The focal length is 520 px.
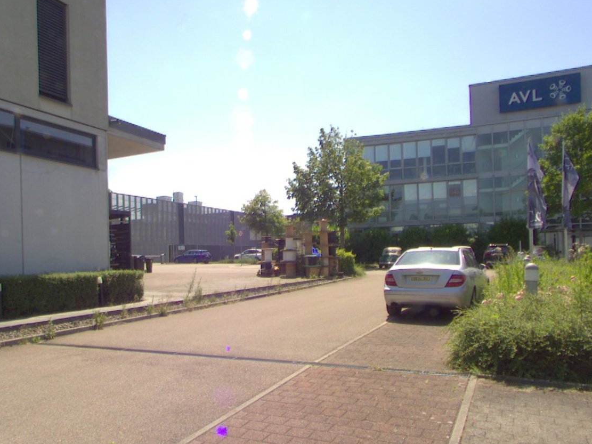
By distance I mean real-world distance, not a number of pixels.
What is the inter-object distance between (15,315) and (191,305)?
4.66 meters

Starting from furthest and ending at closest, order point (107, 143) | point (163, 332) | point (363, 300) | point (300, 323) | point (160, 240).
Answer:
point (160, 240)
point (363, 300)
point (107, 143)
point (300, 323)
point (163, 332)

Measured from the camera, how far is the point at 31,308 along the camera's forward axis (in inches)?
420

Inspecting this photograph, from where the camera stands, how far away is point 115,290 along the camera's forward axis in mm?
13089

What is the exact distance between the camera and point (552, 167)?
38080mm

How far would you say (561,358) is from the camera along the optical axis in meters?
5.91

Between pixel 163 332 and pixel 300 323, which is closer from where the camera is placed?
pixel 163 332

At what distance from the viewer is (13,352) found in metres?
7.54

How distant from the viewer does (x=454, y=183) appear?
4751 centimetres

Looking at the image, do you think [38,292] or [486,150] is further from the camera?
[486,150]

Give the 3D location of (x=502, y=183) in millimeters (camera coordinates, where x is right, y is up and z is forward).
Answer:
(18882, 3380, 51750)

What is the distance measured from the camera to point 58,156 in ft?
43.2

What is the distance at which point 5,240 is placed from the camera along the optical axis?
448 inches

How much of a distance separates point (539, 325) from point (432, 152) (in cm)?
4332

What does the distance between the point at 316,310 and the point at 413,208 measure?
3671 cm

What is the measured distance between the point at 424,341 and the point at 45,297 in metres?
7.92

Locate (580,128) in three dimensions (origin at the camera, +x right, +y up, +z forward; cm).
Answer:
(1792, 562, 3654)

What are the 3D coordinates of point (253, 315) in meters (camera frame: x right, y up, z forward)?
(-1.00, -2.12, 12.17)

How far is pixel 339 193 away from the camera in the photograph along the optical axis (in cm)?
4040

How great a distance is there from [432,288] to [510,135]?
39503mm

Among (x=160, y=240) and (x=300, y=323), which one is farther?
(x=160, y=240)

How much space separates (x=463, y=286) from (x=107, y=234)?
377 inches

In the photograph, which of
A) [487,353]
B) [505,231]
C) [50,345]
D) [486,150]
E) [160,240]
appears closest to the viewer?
[487,353]
